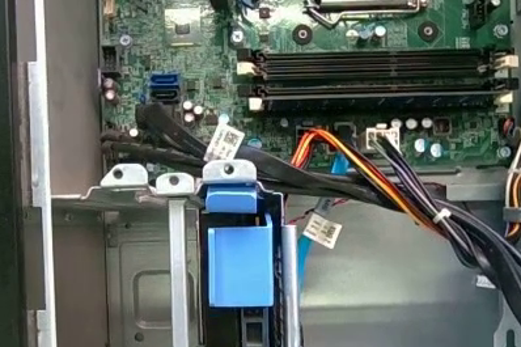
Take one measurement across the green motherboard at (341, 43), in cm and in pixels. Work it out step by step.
True span ≈ 24.4 cm
Endpoints: (102, 43), (511, 43)
Span in the image = 511 - 102 = 409 px
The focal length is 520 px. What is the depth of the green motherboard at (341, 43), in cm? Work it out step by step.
Depth = focal length · true span / span in the image = 520 · 24.4 / 409 = 31.0 cm
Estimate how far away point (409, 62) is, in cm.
30.2
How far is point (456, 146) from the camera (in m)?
0.310
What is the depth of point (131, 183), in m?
0.168
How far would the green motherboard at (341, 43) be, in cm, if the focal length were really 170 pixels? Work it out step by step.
Depth = focal length · true span / span in the image = 170 · 24.4 / 409 = 10.1 cm
